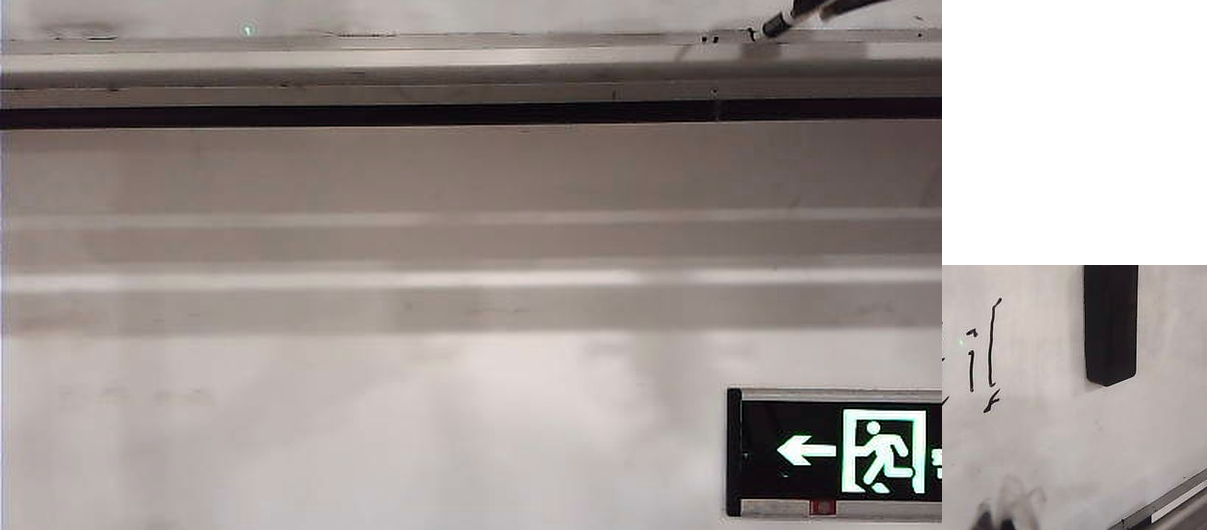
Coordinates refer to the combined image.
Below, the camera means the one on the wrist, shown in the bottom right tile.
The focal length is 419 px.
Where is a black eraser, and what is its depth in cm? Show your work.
Location: (1110, 319)
Edges: (1084, 321), (1137, 321)
Size in pixels = 1137 - 1084 = 53 px
Actual size ~ 5.4 cm
Depth = focal length * actual size / size in pixels = 419 * 5.4 / 53 = 42.7 cm
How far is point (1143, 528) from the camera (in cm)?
56.1
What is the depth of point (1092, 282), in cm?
39.8
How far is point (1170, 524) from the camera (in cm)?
58.1
